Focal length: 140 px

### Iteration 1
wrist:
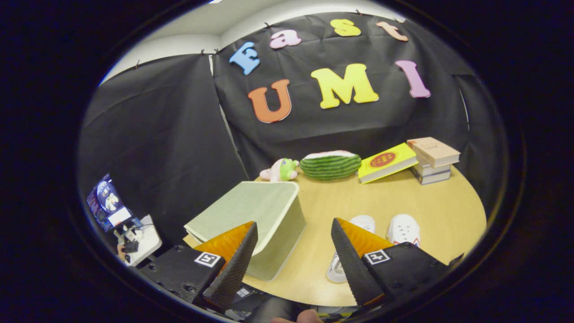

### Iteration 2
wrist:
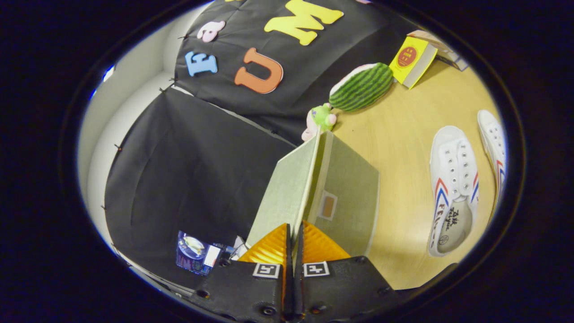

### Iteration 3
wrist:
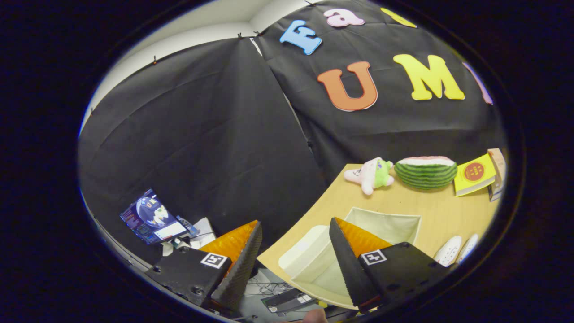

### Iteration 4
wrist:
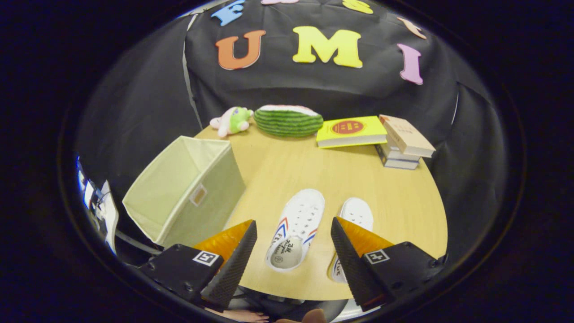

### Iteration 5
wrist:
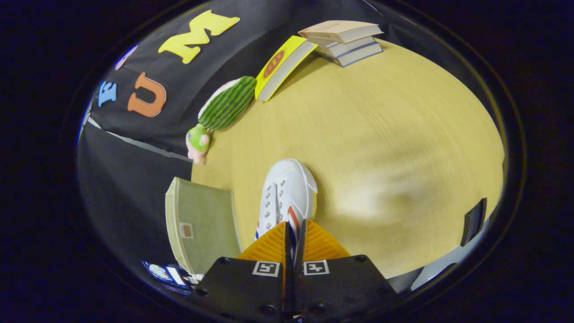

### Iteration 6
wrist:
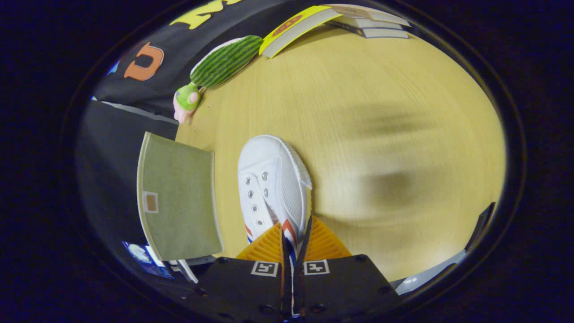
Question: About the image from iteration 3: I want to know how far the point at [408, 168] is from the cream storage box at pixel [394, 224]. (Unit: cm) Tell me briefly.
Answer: Roughly 31.4cm.

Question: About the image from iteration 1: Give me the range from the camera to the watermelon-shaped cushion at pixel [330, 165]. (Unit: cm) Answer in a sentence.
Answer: It's roughly 61.4cm from the lens.

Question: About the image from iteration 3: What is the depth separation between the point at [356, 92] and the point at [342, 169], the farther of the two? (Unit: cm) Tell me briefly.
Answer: Estimated 36.2cm.

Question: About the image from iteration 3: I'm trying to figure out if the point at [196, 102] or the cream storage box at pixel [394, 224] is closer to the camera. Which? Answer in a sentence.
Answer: It's the cream storage box at pixel [394, 224].

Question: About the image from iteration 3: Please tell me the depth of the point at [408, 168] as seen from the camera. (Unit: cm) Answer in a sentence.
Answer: It's 43.5cm away.

